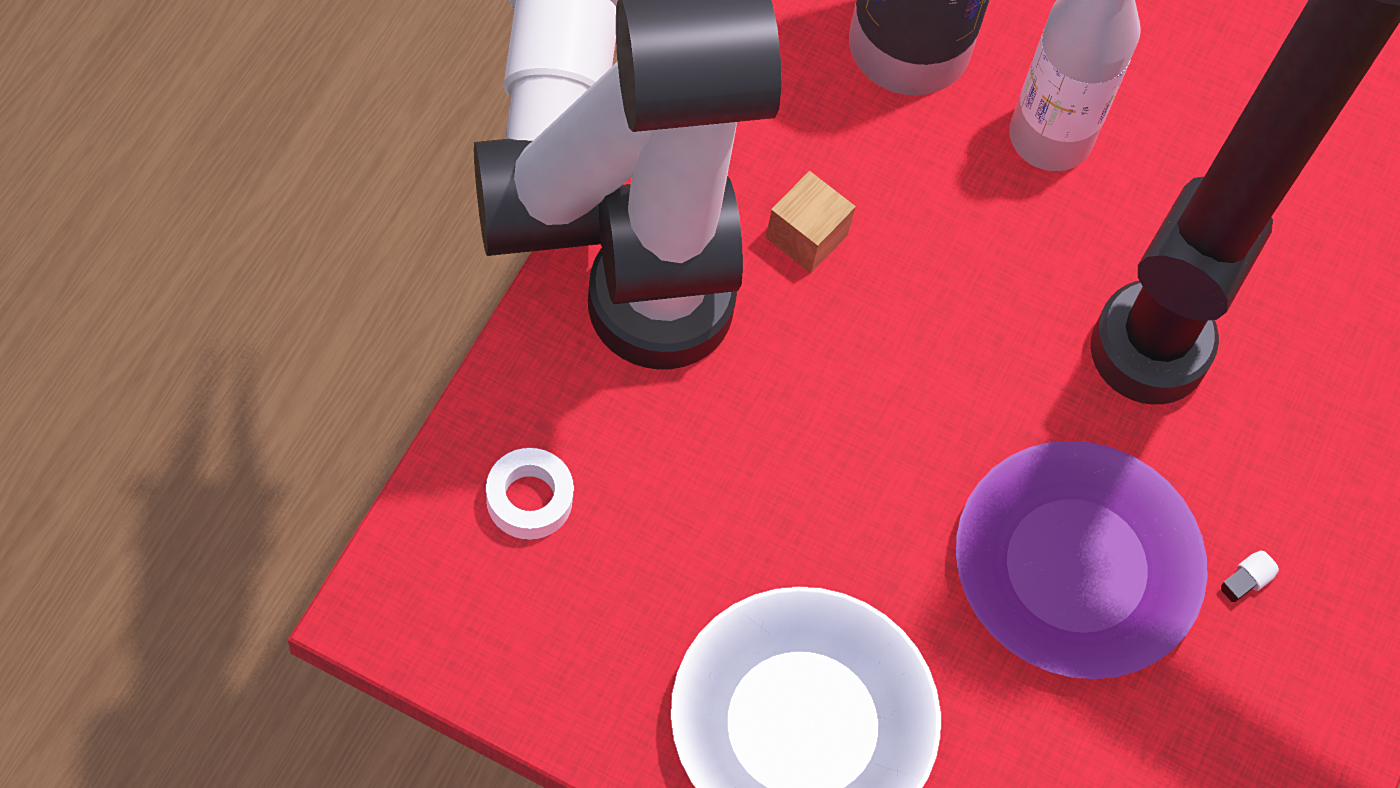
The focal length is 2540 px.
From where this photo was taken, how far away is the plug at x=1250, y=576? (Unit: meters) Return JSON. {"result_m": 1.63}
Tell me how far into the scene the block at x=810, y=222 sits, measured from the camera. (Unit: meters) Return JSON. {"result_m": 1.68}
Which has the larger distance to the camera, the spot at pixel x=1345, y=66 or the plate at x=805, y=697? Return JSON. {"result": "plate at x=805, y=697"}
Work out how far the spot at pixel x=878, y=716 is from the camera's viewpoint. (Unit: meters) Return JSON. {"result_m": 1.58}
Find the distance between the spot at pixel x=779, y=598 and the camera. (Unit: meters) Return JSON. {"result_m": 1.59}
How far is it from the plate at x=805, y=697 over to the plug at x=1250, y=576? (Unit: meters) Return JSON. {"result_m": 0.30}
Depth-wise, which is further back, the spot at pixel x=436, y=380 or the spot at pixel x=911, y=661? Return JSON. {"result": "spot at pixel x=436, y=380"}
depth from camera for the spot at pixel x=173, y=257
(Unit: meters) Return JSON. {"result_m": 2.46}
